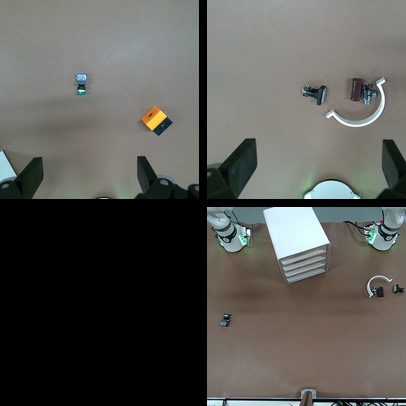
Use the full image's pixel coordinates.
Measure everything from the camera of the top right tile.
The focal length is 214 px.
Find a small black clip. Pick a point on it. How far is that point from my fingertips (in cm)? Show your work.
Where the fingertips would meet: at (319, 151), depth ≈ 16.4 cm
Small black clip: at (315, 94), depth ≈ 60.7 cm
Forward = object depth - fingertip depth = 60.7 - 16.4 = 44.3 cm
Right of the fingertips ≈ -3.9 cm
Down from the fingertips ≈ 0.5 cm
Total distance = √(forward² + right² + down²) = √(44.3² + (-3.9)² + 0.5²) = 44.5 cm
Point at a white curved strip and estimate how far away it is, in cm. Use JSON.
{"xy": [360, 123], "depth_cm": 63.1}
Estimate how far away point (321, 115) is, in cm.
64.6
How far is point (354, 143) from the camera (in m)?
0.665
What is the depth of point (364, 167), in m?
0.687
